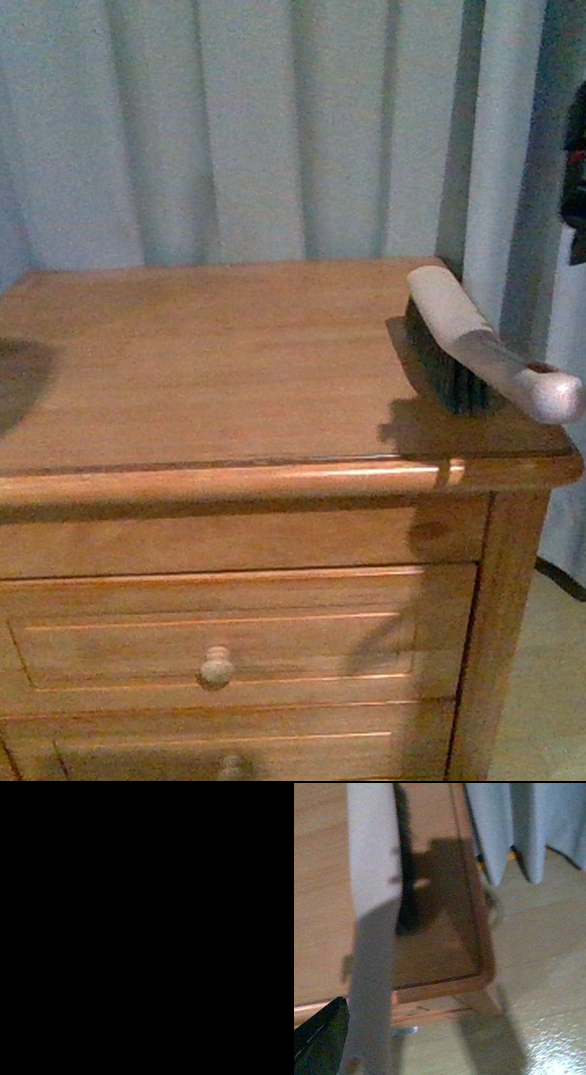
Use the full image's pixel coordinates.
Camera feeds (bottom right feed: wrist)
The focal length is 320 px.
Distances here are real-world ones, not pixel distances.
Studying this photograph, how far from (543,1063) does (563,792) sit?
0.537 meters

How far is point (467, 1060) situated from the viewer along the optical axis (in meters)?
0.685

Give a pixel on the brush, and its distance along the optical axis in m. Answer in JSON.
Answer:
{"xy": [373, 902], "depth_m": 0.205}

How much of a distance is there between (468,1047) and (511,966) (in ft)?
0.677

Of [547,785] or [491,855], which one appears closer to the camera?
[547,785]

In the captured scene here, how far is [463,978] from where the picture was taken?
0.238 m

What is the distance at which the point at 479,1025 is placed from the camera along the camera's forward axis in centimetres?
70.3

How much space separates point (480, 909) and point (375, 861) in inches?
3.46

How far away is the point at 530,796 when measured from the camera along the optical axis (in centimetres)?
54.0

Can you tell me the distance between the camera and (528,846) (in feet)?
2.189

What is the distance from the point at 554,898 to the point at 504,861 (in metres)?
0.151

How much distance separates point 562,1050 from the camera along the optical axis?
0.643 metres

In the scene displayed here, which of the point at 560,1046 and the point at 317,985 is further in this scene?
the point at 560,1046

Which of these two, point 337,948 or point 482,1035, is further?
point 482,1035

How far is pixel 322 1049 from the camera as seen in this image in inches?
3.31

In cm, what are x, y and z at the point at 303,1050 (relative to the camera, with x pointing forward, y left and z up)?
(7.6, 3.3, -2.9)

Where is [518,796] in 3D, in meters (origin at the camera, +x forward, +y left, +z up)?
(0.582, -0.143, 0.242)

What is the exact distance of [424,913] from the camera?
0.264 metres
